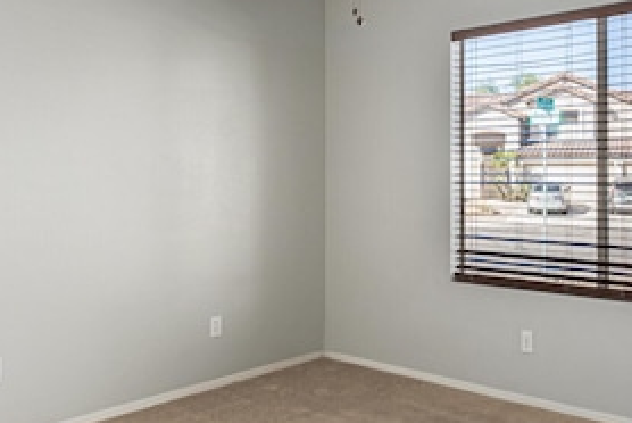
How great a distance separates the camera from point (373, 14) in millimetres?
4762

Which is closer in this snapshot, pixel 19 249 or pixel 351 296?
pixel 19 249

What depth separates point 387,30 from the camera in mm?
4690

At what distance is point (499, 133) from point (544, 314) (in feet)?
3.56

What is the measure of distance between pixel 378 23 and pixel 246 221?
1544 millimetres

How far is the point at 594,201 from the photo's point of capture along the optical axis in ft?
12.0

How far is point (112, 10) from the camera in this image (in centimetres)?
413

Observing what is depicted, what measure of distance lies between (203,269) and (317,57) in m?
1.64

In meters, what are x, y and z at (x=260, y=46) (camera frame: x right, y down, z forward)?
(-0.34, -1.07, 4.79)

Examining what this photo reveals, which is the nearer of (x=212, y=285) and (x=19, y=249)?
(x=19, y=249)

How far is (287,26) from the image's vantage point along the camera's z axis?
4925 millimetres

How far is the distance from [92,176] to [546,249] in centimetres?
248

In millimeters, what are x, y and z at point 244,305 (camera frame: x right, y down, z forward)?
(-419, 588, 4802)

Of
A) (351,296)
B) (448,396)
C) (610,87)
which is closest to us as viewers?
(610,87)

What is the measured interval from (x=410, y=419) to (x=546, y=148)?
1.64m

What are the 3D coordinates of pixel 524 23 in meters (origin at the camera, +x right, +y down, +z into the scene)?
(1.17, -1.06, 3.90)

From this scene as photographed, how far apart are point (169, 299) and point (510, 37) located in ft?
8.15

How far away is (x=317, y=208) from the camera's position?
5.15 metres

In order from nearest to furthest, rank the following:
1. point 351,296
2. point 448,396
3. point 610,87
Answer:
1. point 610,87
2. point 448,396
3. point 351,296

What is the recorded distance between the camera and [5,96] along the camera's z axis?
378cm

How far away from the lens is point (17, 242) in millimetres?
3856

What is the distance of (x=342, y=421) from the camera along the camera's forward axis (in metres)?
3.88
